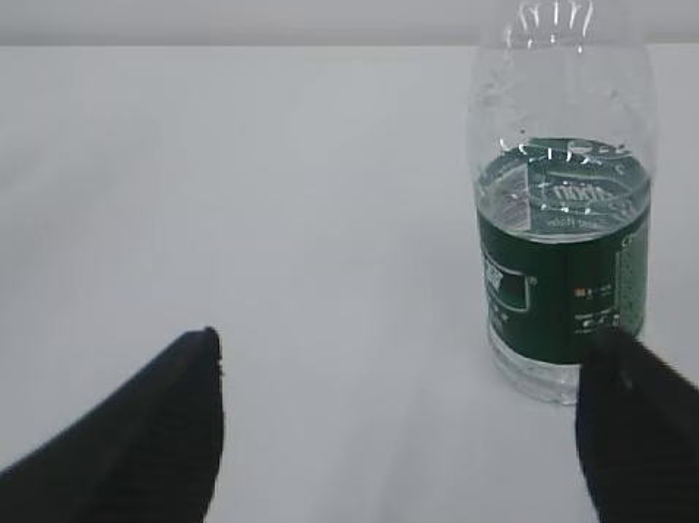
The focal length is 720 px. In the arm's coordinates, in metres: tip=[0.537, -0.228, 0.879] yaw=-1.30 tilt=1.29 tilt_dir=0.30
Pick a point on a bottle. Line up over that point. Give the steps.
Bottle: pixel (562, 216)
Spot straight below the gripper: below the image
Error right in the image ~ 0.048 m
Error up in the image ~ 0.084 m
Image right, in the arm's axes = (cos(yaw), sin(yaw)) = (cos(-1.30), sin(-1.30)) = (0.267, -0.964)
Image up, in the arm's axes = (-sin(yaw), cos(yaw)) = (0.964, 0.267)
Move = error right * image right + error up * image up = 0.048 * (0.267, -0.964) + 0.084 * (0.964, 0.267) = (0.094, -0.024) m
New position = tip + move = (0.537, -0.228) + (0.094, -0.024) = (0.631, -0.252) m
Length of the move = sqrt(0.094**2 + (-0.024)**2) = 0.097 m
Already lined up (within 0.02 m)? 0.097 >= 0.02, so no
